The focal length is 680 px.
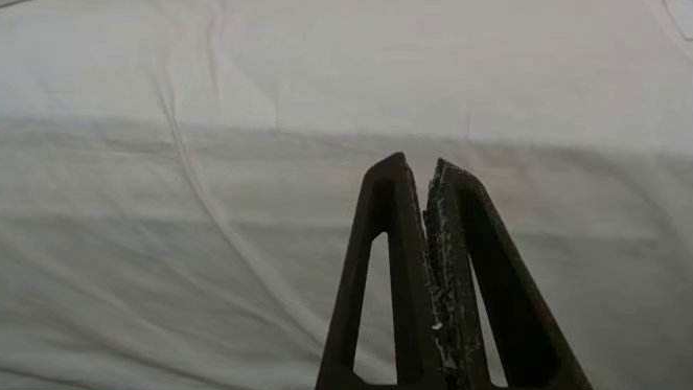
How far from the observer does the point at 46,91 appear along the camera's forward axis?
1.409 ft

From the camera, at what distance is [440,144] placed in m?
0.383

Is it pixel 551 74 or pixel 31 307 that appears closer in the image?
pixel 551 74

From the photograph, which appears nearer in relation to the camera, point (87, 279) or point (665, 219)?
point (665, 219)

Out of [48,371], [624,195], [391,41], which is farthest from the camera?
[48,371]

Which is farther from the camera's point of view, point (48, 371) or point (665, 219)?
point (48, 371)

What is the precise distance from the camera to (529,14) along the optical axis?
1.465ft

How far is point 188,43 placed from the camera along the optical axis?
451 mm

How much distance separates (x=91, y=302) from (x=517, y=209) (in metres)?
0.289

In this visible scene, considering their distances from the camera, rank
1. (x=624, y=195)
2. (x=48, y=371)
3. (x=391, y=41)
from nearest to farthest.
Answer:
(x=624, y=195) → (x=391, y=41) → (x=48, y=371)

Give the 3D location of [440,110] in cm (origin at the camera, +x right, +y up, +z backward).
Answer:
(5.4, 4.8, -38.9)

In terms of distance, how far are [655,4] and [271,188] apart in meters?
0.277

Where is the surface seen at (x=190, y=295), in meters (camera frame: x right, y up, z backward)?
(-0.102, -0.066, -0.449)

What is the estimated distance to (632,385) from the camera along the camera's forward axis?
435 millimetres

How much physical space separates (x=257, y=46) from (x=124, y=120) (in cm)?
9.6

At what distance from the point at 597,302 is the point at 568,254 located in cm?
4.0

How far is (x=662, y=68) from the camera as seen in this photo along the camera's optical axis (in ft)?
1.280

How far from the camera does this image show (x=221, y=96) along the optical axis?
1.367ft

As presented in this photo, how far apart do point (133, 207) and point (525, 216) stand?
23.8 cm

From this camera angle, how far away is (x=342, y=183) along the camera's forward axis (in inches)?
15.65

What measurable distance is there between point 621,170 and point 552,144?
0.134ft

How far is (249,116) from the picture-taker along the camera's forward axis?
0.404m

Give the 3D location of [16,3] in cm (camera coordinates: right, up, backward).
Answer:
(-23.3, 13.5, -49.4)
